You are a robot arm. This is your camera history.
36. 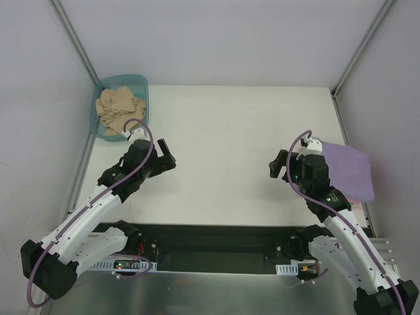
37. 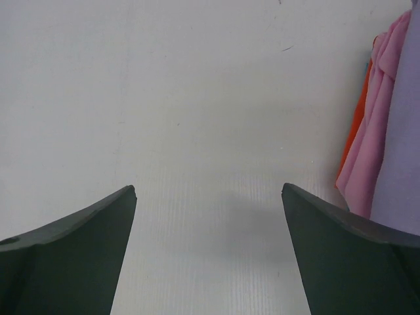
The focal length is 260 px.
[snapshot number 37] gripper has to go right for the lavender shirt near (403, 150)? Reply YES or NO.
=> YES
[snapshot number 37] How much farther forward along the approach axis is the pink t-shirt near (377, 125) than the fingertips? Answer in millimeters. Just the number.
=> 66
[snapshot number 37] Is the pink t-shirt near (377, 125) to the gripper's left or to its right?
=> right
